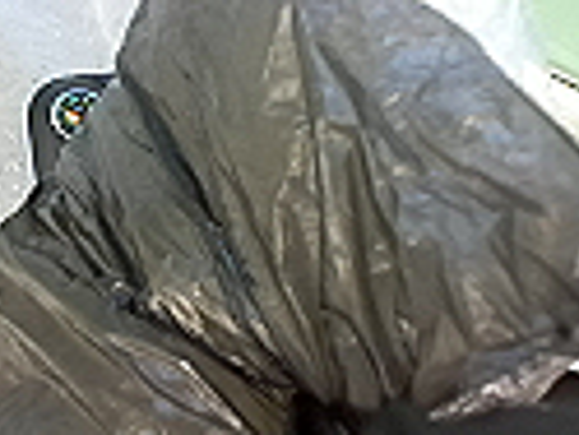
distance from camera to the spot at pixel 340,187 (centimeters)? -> 12.8 cm.
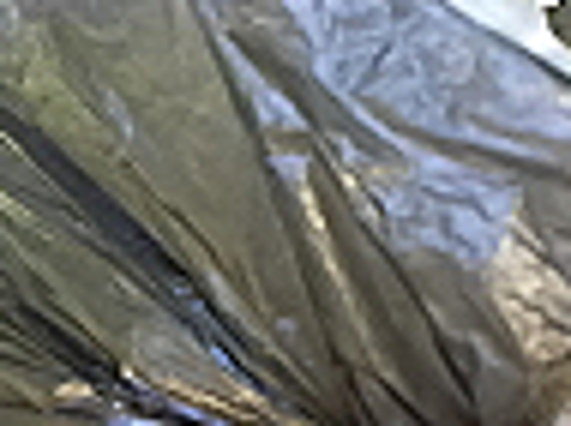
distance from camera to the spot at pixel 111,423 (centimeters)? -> 14.6 cm.
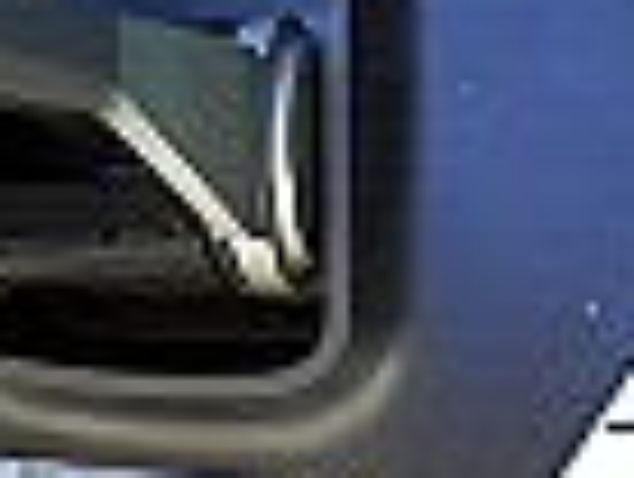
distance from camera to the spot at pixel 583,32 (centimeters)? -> 37.1 cm.
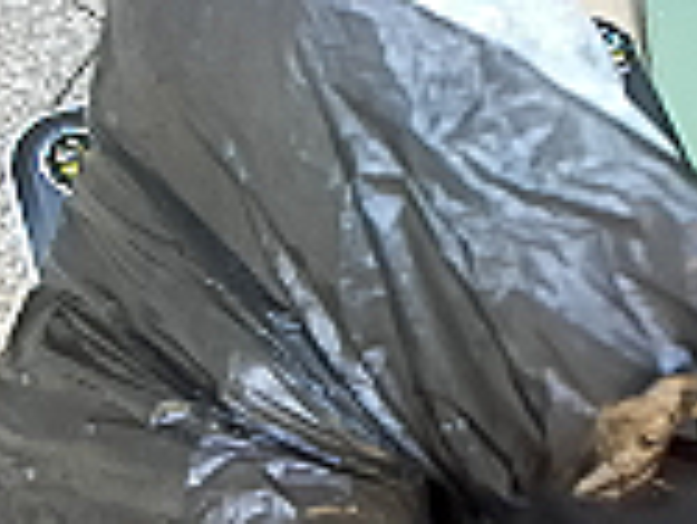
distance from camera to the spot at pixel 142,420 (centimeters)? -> 15.4 cm.
